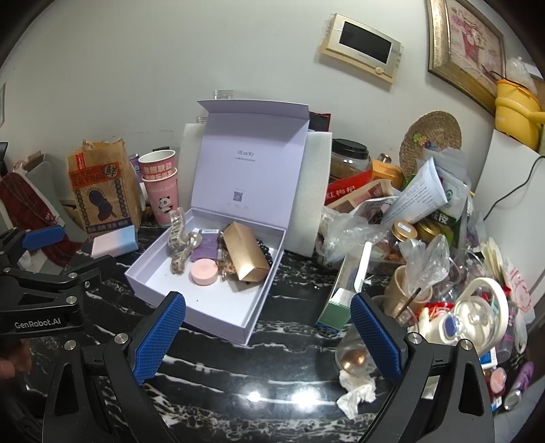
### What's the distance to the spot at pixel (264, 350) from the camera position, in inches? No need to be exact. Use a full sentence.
From the viewpoint of this photo, the spot at pixel (264, 350) is 11 inches away.

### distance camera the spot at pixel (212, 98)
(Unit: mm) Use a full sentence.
From the viewpoint of this photo, the spot at pixel (212, 98) is 528 millimetres away.

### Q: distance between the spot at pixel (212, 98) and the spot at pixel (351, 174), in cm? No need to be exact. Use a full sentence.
From the spot at pixel (212, 98) to the spot at pixel (351, 174) it is 47 centimetres.

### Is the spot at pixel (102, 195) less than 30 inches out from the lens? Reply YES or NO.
YES

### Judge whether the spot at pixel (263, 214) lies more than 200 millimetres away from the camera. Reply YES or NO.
YES

